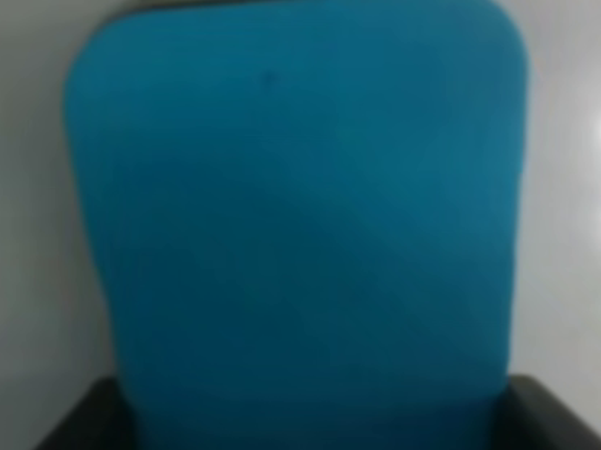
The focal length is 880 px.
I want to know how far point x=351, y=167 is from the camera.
around 4.3 in
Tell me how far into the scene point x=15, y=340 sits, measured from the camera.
around 5.4 in
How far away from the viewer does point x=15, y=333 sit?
around 5.3 in
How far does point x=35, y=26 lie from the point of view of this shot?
around 4.8 in
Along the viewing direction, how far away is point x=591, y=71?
around 5.4 in
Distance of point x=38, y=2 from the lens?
around 4.8 in
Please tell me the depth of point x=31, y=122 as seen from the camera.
around 5.0 in
